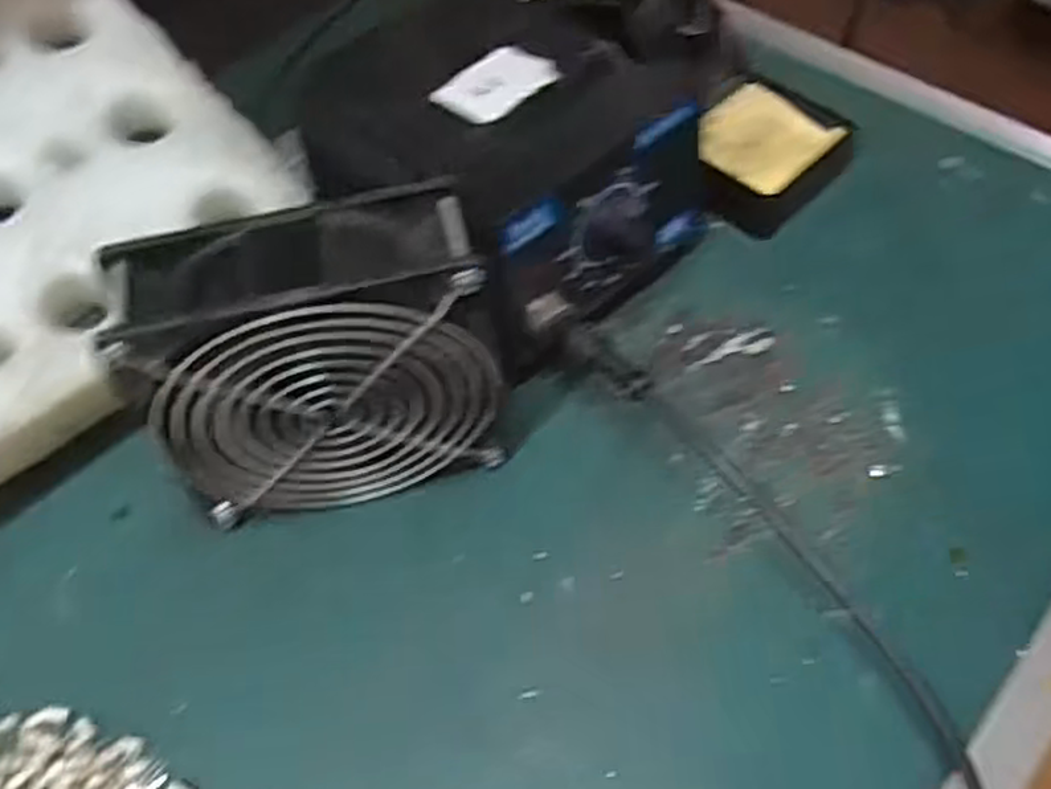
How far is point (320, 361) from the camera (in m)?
0.31
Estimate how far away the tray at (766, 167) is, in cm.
45.1
